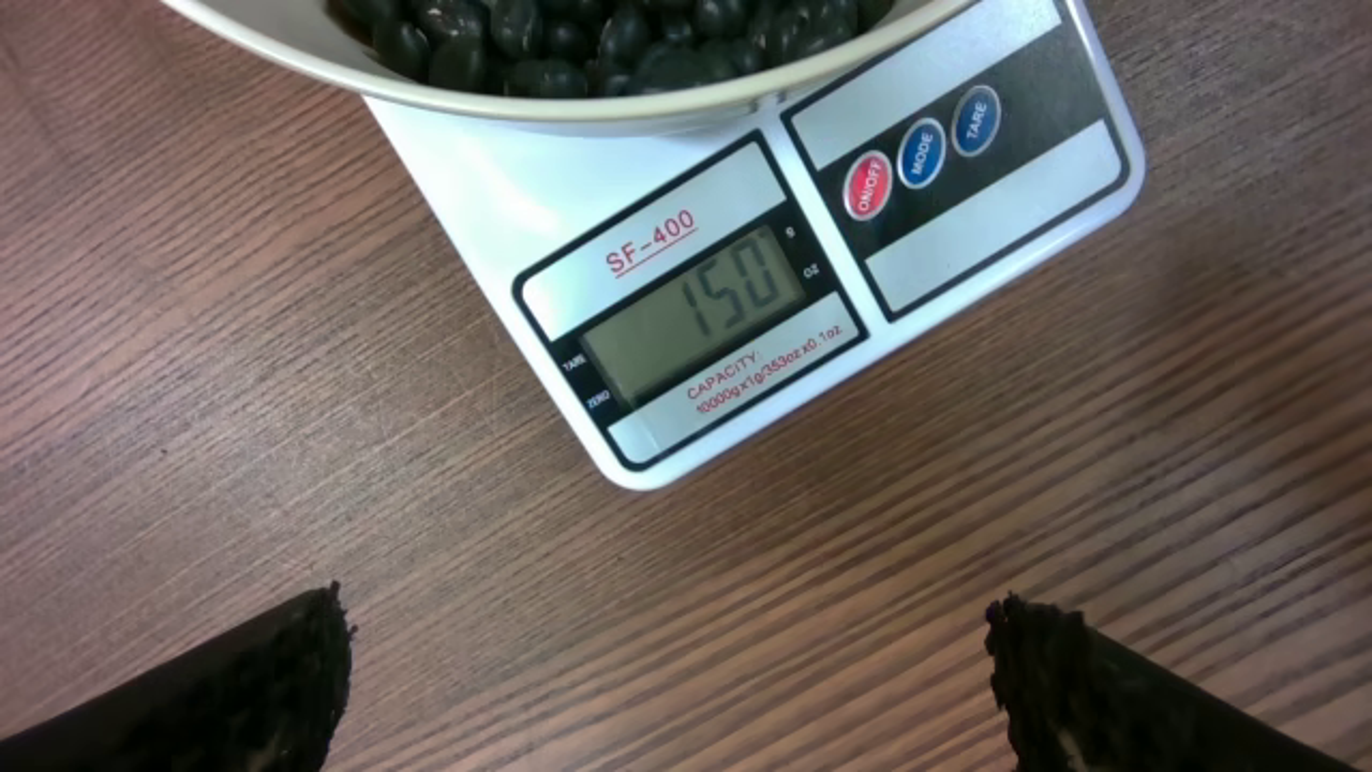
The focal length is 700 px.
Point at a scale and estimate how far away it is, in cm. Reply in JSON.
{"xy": [712, 264], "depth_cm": 16.3}
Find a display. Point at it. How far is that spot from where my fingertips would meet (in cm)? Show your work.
Where the fingertips would meet: at (681, 634), depth ≈ 9.5 cm
Display: at (697, 314), depth ≈ 16.5 cm
Ahead = object depth - fingertip depth = 16.5 - 9.5 = 7.0 cm
Right of the fingertips ≈ 0.3 cm
Down from the fingertips ≈ -5.1 cm
Distance = √(ahead² + right² + down²) = √(7.0² + 0.3² + (-5.1)²) = 8.7 cm
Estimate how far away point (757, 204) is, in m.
0.160
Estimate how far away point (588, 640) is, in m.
0.193
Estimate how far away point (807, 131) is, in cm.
15.8
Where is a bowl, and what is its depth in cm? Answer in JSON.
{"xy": [303, 52], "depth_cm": 7.7}
